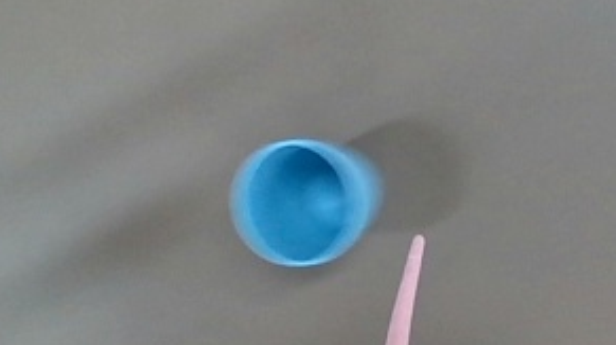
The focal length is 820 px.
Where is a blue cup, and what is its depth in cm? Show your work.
Position in the image: (305, 195)
Opposite edges: (306, 140), (306, 265)
Size in pixels = 265 − 140 = 125 px
True size ≈ 8.5 cm
Depth = focal length × true size / size in pixels = 820 × 8.5 / 125 = 55.8 cm
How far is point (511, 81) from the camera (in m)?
0.578
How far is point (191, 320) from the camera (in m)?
0.654
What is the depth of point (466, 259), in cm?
60.6
